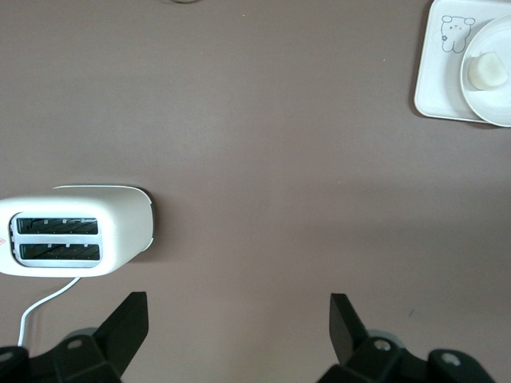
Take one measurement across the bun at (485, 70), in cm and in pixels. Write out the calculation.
Physical span ≈ 6.5 cm
Edges: (480, 55), (492, 89)
Span in the image = √((492 − 480)² + (89 − 55)²) = 36 px
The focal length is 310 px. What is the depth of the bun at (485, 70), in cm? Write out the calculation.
Depth = focal length × physical span / span in the image = 310 × 6.5 / 36 = 56.0 cm
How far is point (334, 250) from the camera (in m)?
0.62
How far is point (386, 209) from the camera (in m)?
0.61
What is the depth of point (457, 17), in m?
0.56
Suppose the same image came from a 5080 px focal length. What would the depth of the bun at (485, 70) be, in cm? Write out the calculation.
Depth = focal length × physical span / span in the image = 5080 × 6.5 / 36 = 917.2 cm
